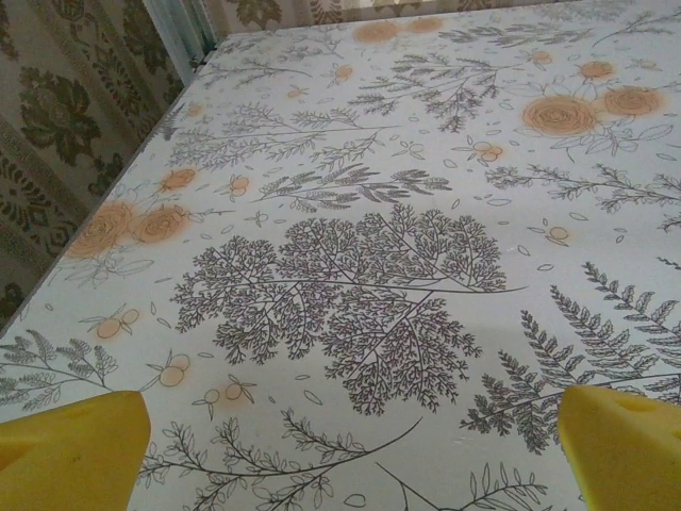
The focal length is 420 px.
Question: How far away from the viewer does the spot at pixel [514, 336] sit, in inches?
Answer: 6 inches.

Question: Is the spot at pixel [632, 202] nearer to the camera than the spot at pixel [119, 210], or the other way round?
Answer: The spot at pixel [632, 202].

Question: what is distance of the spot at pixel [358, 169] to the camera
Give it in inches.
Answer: 9 inches.

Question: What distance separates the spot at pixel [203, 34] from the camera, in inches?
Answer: 17 inches.

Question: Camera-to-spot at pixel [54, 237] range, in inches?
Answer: 12 inches.

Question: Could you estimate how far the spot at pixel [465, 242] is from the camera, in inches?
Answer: 8 inches.

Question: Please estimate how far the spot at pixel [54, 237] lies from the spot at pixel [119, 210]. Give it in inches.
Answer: 4 inches.

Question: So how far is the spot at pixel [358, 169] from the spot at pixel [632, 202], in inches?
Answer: 5 inches.

